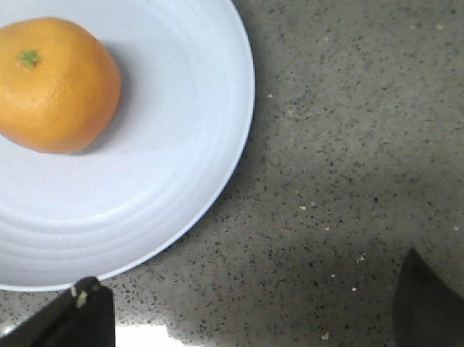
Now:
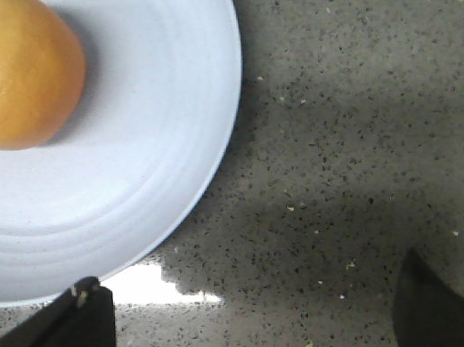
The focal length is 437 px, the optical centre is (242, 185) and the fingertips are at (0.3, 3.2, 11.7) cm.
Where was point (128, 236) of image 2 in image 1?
[156, 231]
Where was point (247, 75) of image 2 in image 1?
[259, 93]
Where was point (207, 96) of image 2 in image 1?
[225, 108]
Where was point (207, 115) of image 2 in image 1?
[226, 123]
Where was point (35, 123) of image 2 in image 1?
[80, 124]
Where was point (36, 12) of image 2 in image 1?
[83, 36]
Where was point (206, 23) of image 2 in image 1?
[223, 49]
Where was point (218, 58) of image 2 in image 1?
[233, 77]
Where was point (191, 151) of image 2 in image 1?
[213, 155]
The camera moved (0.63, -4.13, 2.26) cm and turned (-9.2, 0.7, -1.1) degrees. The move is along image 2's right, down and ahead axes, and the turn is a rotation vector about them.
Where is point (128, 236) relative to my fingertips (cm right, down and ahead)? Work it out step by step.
Same point in image 1: (156, 231)
Lens distortion: small
Corrected for the turn = (156, 231) rotated by (9.2, -0.7, 1.1) degrees = (151, 159)
Parallax in y = 159 - 236 = -77 px
Pixels from centre = 159 - 185 = -26 px
Depth = (focal length * move down - pixels from centre * move ahead) / parallax = (437 * (-4.13) - (-26) * 2.26) / (-77) = (-1804.81 - (-58.76)) / (-77) = -1746.05 / (-77) = 22.7 cm
Right of the camera = (x - centre x) * depth / focal length = (128 - 242) * 22.7 / 437 = -5.9 cm
Down from the camera = (y - centre y) * depth / focal length = (236 - 185) * 22.7 / 437 = 2.6 cm
From the fingertips = (right, down, depth) - fingertips = (-5.9, 2.6, 22.7) - (0.3, 3.2, 11.7) = (-6.2, -0.6, 11.0) cm
If I closed now, would that point be between the fingertips? no
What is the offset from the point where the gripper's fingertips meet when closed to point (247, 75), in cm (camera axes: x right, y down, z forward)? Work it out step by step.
Same point in image 1: (259, 93)
Lens distortion: small
Corrected for the turn = (259, 93) rotated by (9.2, -0.7, 1.1) degrees = (257, 17)
Parallax in y = 17 - 75 = -58 px
Pixels from centre = 17 - 185 = -168 px
Depth = (focal length * move down - pixels from centre * move ahead) / parallax = (437 * (-4.13) - (-168) * 2.26) / (-58) = (-1804.81 - (-379.68)) / (-58) = -1425.13 / (-58) = 24.6 cm
Right of the camera = (x - centre x) * depth / focal length = (247 - 242) * 24.6 / 437 = 0.3 cm
Down from the camera = (y - centre y) * depth / focal length = (75 - 185) * 24.6 / 437 = -6.2 cm
From the fingertips = (right, down, depth) - fingertips = (0.3, -6.2, 24.6) - (0.3, 3.2, 11.7) = (0.0, -9.4, 12.9) cm
If I closed now, would that point be between the fingertips? no
